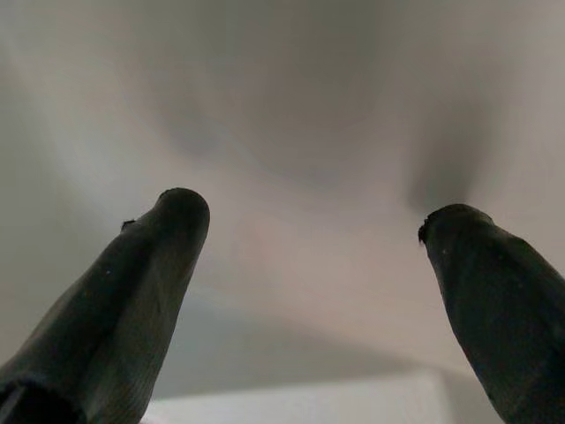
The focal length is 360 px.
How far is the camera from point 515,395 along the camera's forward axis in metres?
0.064

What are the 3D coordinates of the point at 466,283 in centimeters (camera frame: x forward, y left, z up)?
(7.7, -4.1, -1.7)

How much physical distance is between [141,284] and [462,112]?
0.274ft

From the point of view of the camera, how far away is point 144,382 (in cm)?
6.5

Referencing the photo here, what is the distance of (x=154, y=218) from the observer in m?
0.080

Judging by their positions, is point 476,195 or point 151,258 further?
point 476,195

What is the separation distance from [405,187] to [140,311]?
74mm

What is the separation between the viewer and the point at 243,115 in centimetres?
9.5

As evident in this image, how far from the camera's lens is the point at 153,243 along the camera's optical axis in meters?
0.070

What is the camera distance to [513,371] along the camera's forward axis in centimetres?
6.5

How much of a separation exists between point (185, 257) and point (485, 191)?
3.16 inches

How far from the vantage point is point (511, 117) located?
87 mm

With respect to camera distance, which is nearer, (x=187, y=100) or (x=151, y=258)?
(x=151, y=258)

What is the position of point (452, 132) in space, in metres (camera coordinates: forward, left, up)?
(0.090, -0.044, 0.019)

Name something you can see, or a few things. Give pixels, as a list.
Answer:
- blank white door wall (300, 132)

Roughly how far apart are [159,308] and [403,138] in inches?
2.80

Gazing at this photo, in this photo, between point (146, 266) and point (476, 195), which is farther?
point (476, 195)

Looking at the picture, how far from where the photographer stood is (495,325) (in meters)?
0.069
